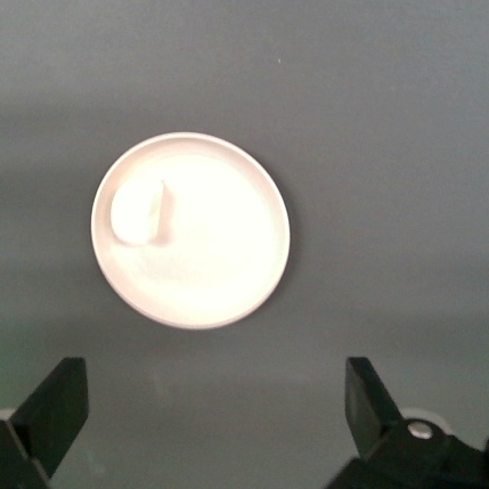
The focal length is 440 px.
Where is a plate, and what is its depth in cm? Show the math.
Location: (212, 274)
Edge pixels: (91, 230), (290, 230)
Apparent size = 290 - 91 = 199 px
Actual size ~ 19.5 cm
Distance = focal length * actual size / apparent size = 440 * 19.5 / 199 = 43.1 cm
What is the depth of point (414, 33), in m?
0.392
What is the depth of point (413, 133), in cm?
41.2
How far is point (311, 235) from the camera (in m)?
0.444
